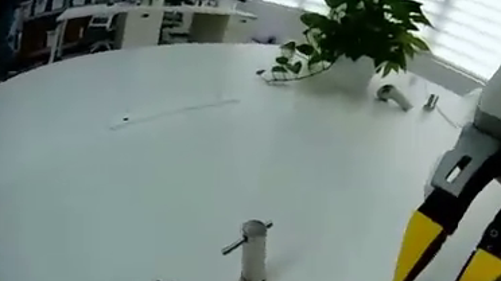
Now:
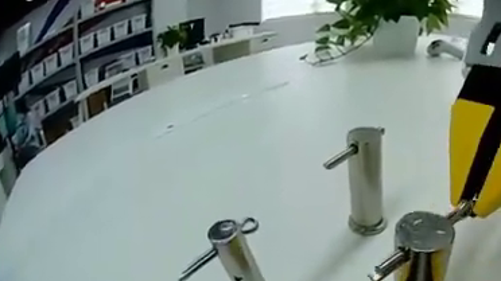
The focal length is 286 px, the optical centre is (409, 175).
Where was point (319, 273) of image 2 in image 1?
out of view
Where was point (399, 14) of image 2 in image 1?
[360, 53]
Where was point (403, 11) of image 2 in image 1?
[365, 51]
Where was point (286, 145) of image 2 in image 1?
[213, 183]
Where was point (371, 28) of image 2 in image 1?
[330, 60]
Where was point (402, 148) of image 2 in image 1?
[302, 213]
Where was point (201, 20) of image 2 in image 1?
out of view
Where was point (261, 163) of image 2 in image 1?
[190, 197]
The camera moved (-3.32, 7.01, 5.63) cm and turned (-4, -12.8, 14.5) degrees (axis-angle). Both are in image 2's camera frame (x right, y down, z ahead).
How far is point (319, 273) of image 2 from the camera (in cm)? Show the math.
Match in image 1: out of view, so can't triangulate
Estimated depth ≈ 14.8 cm
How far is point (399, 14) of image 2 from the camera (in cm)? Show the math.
Match in image 1: (360, 53)
Lens distortion: too large to triangulate
Estimated depth ≈ 70.2 cm
